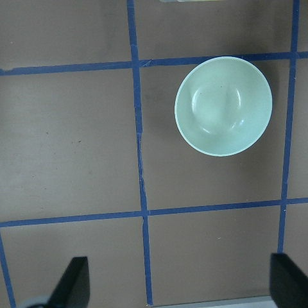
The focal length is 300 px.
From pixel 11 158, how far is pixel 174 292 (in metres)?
0.37

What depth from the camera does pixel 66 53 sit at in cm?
42.9

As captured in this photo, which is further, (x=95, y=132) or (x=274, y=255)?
(x=95, y=132)

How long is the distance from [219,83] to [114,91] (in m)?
0.16

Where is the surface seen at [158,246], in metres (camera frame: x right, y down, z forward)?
(0.008, 0.160, 0.519)

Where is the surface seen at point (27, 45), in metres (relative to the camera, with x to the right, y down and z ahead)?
(-0.179, -0.153, 0.423)

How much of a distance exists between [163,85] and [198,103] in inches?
2.36

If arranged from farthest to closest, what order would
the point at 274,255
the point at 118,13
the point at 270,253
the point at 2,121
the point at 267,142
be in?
the point at 270,253 > the point at 267,142 > the point at 2,121 > the point at 118,13 > the point at 274,255

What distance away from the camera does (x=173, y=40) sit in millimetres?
432

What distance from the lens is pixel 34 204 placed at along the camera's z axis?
1.593 feet

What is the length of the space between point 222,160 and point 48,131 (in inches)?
10.91

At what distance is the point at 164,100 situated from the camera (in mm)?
453

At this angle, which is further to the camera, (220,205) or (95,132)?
(220,205)

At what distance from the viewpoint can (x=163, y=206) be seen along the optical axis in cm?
50.0

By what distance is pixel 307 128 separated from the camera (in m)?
0.48

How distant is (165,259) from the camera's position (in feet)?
1.73

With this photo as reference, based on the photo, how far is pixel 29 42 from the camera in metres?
0.42

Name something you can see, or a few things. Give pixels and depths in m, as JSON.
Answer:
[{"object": "green bowl", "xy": [224, 106], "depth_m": 0.455}]
